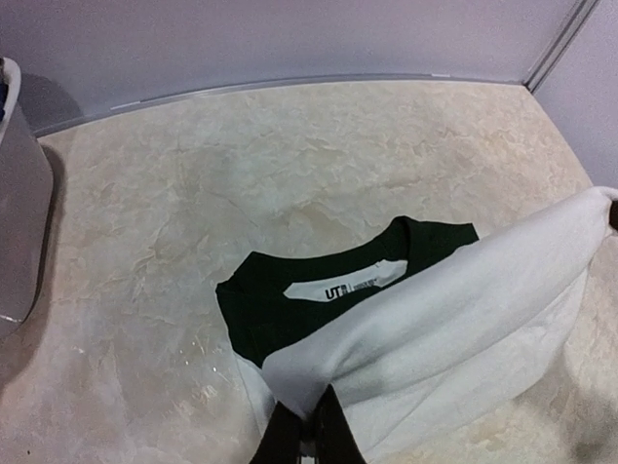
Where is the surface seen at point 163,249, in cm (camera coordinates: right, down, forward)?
(-14.2, 1.7, 30.3)

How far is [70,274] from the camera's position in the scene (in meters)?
0.274

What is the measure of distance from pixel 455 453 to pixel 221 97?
1.613ft

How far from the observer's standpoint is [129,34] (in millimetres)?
306

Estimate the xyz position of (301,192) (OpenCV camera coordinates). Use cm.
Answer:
(-0.8, -4.2, 35.3)

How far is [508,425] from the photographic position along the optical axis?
10.51 inches

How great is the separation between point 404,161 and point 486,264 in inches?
10.80

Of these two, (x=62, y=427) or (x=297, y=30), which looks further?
(x=297, y=30)

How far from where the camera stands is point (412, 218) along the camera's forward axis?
36.0 cm

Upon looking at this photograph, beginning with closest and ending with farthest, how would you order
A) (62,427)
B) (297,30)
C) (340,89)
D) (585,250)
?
1. (585,250)
2. (62,427)
3. (297,30)
4. (340,89)

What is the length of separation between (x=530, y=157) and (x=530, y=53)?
0.894ft

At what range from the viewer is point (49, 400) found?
21.7 cm

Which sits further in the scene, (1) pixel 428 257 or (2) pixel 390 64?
(2) pixel 390 64

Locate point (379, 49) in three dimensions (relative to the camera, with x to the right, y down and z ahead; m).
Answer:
(0.108, -0.277, 0.443)

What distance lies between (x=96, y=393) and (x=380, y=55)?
56.3 cm

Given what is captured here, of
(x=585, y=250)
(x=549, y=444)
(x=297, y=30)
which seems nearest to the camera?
(x=585, y=250)

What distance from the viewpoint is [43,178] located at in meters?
0.274

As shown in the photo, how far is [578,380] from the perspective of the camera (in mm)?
296

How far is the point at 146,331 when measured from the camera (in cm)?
26.6

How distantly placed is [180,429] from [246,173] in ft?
0.871

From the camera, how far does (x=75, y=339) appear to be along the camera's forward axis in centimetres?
24.8

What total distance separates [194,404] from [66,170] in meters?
0.305

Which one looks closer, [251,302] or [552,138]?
[251,302]
